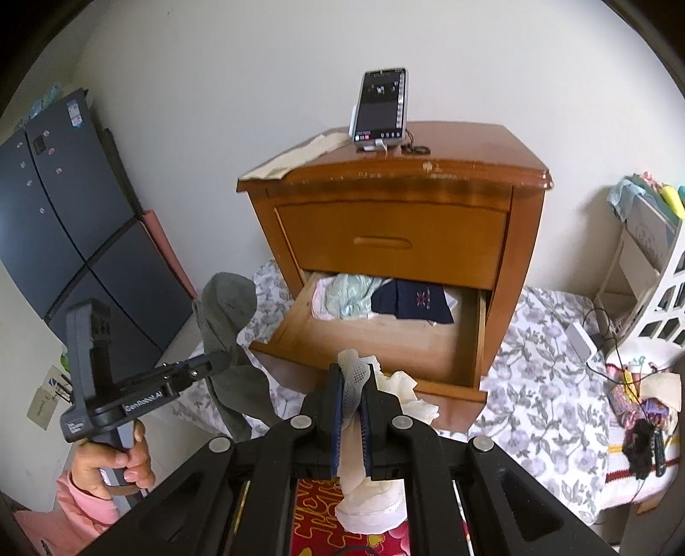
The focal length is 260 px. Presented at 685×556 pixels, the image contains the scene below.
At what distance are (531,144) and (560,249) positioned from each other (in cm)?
33.1

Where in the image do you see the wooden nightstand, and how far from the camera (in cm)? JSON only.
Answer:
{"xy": [398, 197], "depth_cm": 34.6}

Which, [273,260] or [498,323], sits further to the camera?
[273,260]

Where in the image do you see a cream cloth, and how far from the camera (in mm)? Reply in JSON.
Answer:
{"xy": [300, 156], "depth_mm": 388}

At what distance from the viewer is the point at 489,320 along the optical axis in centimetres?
43.6

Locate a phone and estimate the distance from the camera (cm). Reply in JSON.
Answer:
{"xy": [381, 107], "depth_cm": 30.9}

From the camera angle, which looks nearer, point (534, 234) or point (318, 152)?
point (534, 234)

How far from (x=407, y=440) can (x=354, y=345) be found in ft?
1.426

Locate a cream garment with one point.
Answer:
(364,492)

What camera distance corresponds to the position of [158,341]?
54.03 inches

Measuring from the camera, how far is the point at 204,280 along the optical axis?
1.593m

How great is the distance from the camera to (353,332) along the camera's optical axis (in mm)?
527

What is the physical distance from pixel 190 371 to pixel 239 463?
0.170 m

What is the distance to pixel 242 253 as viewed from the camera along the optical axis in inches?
48.01

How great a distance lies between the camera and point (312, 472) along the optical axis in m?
0.069

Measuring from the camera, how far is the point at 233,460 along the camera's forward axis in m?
0.063

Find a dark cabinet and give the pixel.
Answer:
[64, 223]

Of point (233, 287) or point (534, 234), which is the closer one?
point (233, 287)

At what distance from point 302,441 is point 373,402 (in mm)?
30

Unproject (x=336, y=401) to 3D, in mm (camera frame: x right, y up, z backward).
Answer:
(-4, -37, -92)

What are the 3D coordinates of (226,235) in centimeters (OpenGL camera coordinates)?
(-58.9, 32.2, -116.7)

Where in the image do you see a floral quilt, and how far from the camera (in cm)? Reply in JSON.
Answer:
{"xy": [548, 385], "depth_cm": 48.5}

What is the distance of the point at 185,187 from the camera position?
3.318 feet
